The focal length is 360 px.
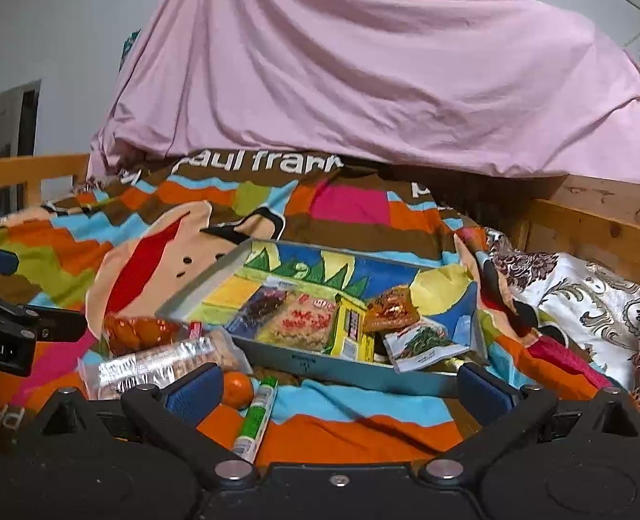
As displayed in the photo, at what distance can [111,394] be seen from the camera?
0.233m

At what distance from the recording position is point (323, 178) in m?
0.667

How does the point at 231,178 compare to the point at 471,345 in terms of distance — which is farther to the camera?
the point at 231,178

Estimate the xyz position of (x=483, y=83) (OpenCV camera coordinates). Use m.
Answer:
(0.333, -0.374, 0.631)

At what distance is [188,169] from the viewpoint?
701 millimetres

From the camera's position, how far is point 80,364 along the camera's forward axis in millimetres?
241

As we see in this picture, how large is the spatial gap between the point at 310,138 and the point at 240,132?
16.9 centimetres

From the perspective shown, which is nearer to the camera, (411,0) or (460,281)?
(460,281)

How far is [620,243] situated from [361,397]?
44.7 cm

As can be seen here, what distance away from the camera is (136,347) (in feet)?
1.001

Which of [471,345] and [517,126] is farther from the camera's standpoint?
[517,126]

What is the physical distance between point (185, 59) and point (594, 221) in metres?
1.087

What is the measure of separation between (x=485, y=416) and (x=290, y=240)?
20.21 inches

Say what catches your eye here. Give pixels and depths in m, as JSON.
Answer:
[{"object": "dark packet", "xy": [258, 305], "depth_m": 0.413}, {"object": "pink sheet", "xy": [384, 67], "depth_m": 0.706}, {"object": "white-green packet", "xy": [422, 339], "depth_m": 0.313}, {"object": "tangerine", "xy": [238, 387], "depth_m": 0.285}, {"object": "yellow box", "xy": [350, 332], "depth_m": 0.354}, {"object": "striped blanket", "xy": [350, 417], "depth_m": 0.277}]

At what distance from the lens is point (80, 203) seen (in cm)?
59.1

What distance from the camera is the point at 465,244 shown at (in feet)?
1.937

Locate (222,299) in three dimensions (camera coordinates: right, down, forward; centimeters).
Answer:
(-13.0, 5.1, 46.4)

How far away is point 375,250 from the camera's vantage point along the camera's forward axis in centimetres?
58.4
